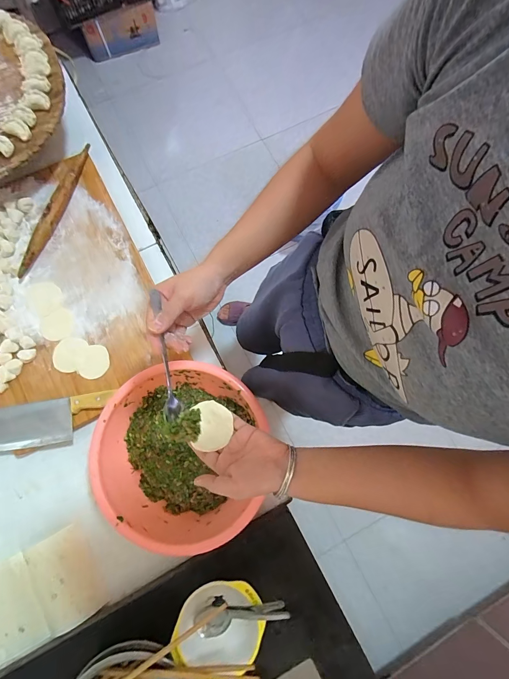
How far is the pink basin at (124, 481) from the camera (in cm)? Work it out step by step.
Edge pixels: (178, 359), (177, 557)
Actual size ≈ 35.0 cm
Apparent size = √((178 − 177)² + (557 − 359)²) = 198 px
Focal length ≈ 300 px
Depth = focal length × actual size ÷ apparent size = 300 × 35.0 ÷ 198 = 53.0 cm
